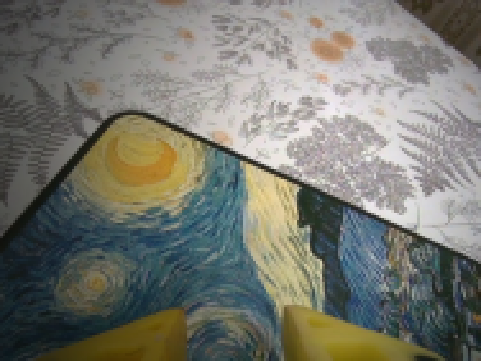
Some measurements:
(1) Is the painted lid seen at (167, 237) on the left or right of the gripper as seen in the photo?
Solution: left
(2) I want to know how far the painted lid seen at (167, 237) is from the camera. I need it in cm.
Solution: 11.5 cm
